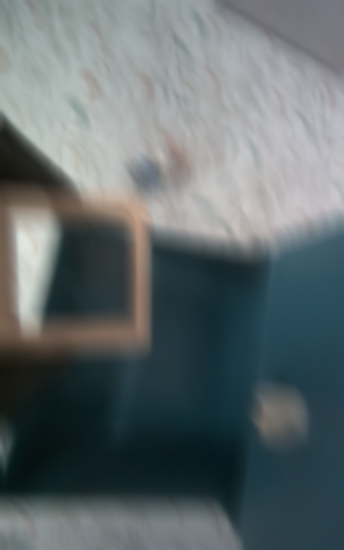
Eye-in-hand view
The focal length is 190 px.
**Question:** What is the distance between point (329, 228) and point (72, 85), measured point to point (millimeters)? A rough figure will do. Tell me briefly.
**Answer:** The distance of point (329, 228) from point (72, 85) is about 368 millimeters.

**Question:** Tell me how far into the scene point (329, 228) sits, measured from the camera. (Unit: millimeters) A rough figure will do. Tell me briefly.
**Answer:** The distance between the lens and point (329, 228) is 96 millimeters.

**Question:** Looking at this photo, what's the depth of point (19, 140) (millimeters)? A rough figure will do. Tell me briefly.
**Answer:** The distance between the lens and point (19, 140) is 60 millimeters.

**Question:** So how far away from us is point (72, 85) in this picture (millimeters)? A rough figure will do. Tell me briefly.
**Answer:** Seen from the camera, point (72, 85) lies at a depth of 274 millimeters.

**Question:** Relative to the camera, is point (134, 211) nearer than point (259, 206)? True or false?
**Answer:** true

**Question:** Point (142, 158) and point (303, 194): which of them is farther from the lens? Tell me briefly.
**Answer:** Of the pair point (142, 158) and point (303, 194), the one farther out is point (303, 194).

